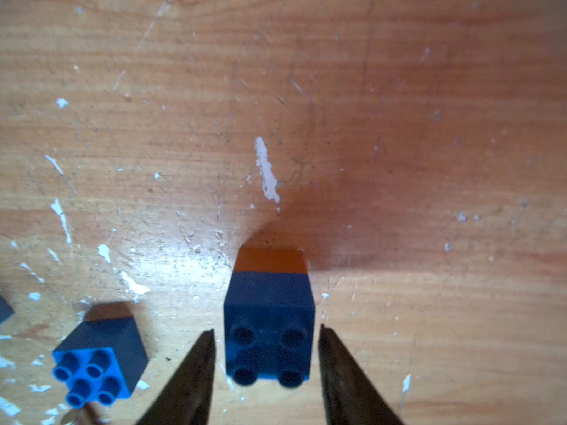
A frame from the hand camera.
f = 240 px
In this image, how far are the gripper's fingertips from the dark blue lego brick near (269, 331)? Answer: 0.016m
